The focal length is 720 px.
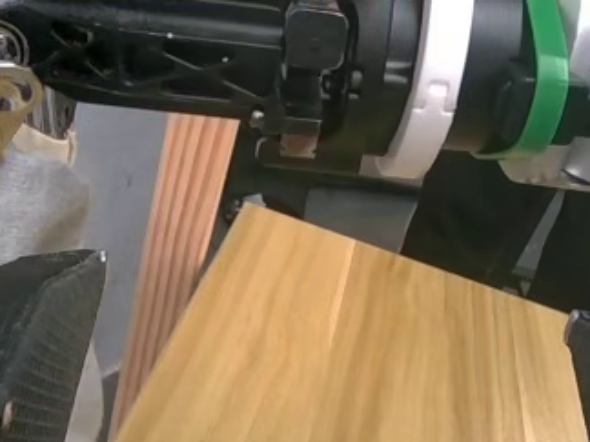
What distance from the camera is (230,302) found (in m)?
0.481

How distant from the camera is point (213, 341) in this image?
17.41 inches

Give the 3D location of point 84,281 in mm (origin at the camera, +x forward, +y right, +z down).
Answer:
(96, -28, 8)

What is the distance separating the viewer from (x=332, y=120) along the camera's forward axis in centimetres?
16.0

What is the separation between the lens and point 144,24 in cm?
14.5

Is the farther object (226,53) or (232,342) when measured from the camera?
(232,342)

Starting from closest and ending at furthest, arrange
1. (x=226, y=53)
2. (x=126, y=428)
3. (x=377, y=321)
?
1. (x=226, y=53)
2. (x=126, y=428)
3. (x=377, y=321)

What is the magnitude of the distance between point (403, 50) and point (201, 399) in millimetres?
288

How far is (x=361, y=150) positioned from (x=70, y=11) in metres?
0.069

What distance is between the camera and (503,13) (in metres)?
0.161

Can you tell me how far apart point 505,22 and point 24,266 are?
11.8 cm

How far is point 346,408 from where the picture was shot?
0.425 meters

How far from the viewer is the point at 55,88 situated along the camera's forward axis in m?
0.150

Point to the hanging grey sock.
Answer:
(4,222)

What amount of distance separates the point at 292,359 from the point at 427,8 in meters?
0.327

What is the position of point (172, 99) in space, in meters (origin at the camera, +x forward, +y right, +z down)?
(0.154, -0.026, -0.026)

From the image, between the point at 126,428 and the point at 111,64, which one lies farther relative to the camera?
the point at 126,428

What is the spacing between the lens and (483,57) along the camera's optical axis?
158 millimetres
